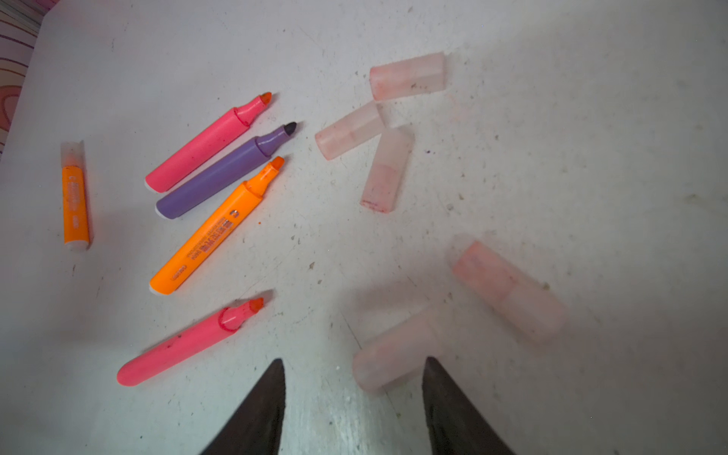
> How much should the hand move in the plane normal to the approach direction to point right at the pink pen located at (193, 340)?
88 millimetres left, 33 millimetres down
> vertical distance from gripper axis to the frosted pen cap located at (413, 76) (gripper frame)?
93 millimetres up
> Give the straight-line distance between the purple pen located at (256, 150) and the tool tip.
126 millimetres
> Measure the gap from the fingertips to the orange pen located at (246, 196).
107 millimetres
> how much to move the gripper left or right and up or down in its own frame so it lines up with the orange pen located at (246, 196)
59 millimetres left, 34 millimetres up
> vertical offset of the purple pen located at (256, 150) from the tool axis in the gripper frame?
56 millimetres up
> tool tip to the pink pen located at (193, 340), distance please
103 millimetres
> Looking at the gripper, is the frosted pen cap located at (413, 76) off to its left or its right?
right
